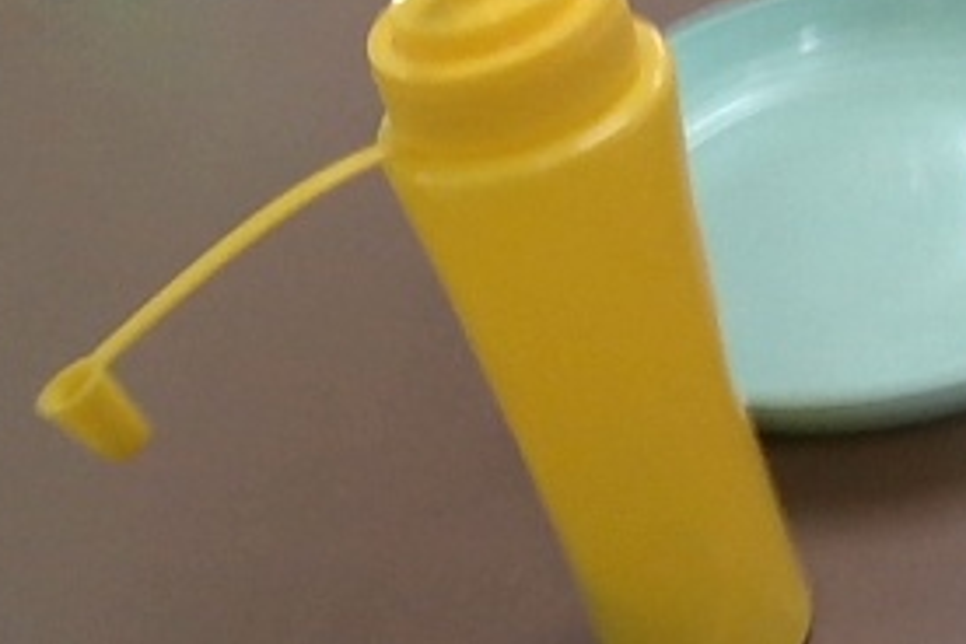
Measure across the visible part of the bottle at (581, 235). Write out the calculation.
Real span ≈ 3.9 cm
Edges: (440, 271), (695, 207)
Apparent span = sqrt((695 - 440)^2 + (271 - 207)^2) = 263 px
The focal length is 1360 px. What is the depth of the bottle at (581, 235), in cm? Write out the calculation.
Distance = focal length * real span / apparent span = 1360 * 3.9 / 263 = 20.2 cm
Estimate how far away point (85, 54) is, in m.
0.584
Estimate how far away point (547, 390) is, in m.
0.214
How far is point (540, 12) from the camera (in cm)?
17.9
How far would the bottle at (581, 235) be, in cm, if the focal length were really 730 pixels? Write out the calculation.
Distance = focal length * real span / apparent span = 730 * 3.9 / 263 = 10.8 cm
